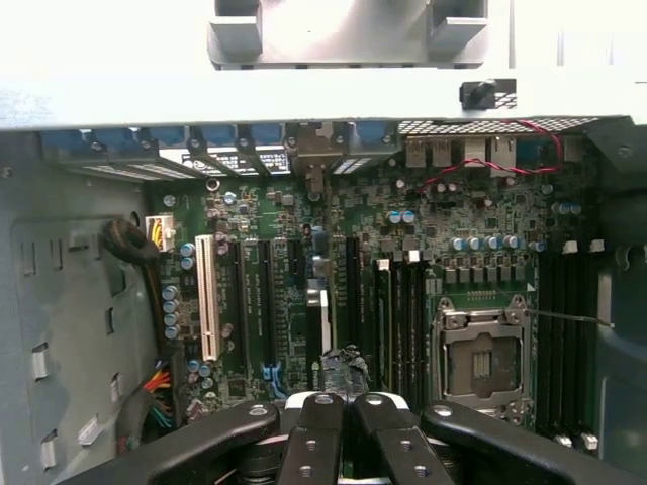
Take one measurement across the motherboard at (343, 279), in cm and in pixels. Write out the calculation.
Physical span ≈ 27.4 cm
Endpoints: (162, 276), (541, 283)
Span in pixels = √((541 − 162)² + (283 − 276)²) = 379 px
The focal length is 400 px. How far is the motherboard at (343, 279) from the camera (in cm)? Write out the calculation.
Depth = focal length × physical span / span in pixels = 400 × 27.4 / 379 = 28.9 cm
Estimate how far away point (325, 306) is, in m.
0.22
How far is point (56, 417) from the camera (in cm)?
16.9
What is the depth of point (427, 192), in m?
0.28
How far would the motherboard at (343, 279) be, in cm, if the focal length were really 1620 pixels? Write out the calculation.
Depth = focal length × physical span / span in pixels = 1620 × 27.4 / 379 = 117.1 cm
